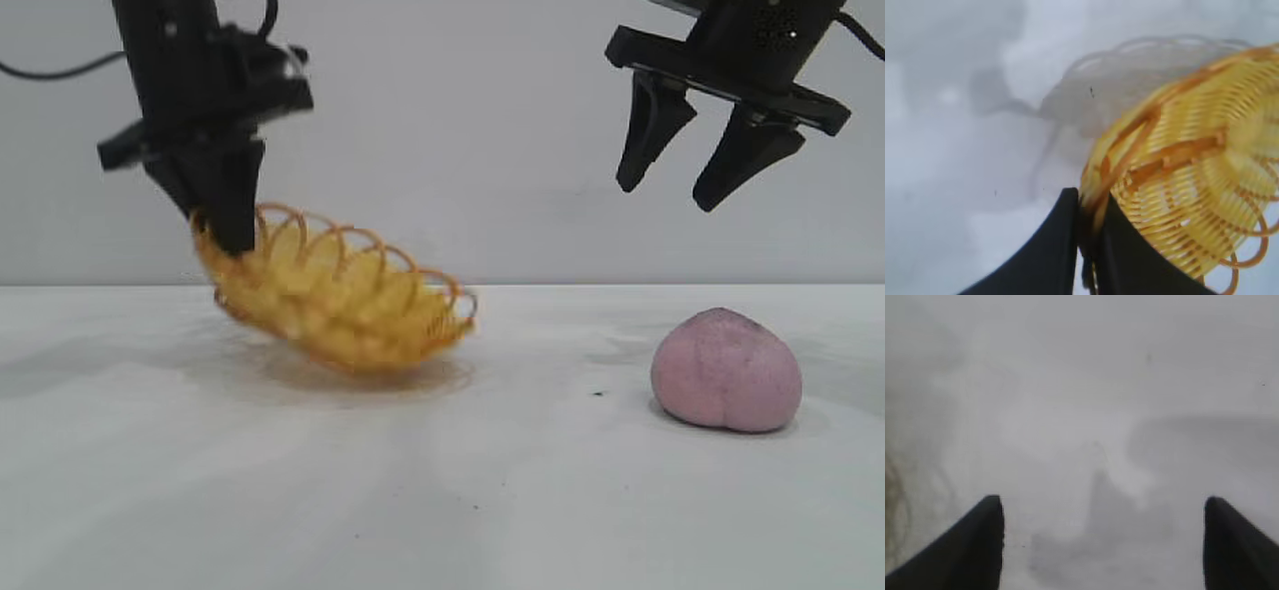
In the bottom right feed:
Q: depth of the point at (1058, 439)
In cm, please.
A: 22.7 cm.
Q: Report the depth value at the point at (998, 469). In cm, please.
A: It's roughly 23.5 cm from the lens.
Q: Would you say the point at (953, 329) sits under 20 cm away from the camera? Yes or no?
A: No
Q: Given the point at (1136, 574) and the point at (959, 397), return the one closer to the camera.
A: The point at (1136, 574) is in front.
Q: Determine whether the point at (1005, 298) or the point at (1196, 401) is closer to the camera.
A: The point at (1196, 401), I think.
